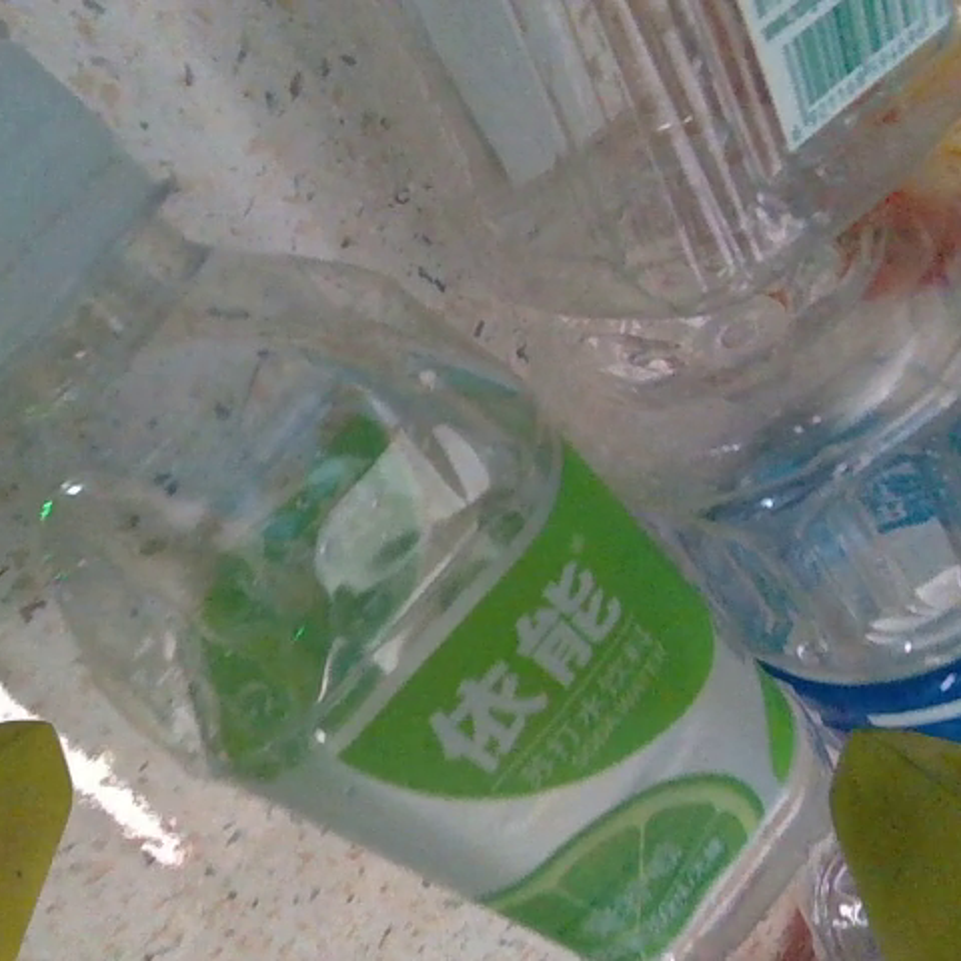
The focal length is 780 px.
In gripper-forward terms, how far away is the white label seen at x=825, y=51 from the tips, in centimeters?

approximately 2.2 centimeters

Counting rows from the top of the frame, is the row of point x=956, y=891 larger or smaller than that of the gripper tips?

larger

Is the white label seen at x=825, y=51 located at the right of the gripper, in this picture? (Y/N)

Y

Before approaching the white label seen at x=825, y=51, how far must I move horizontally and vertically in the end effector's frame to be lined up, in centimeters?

3.7 centimeters right, 7.6 centimeters up

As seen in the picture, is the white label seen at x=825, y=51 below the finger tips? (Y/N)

N

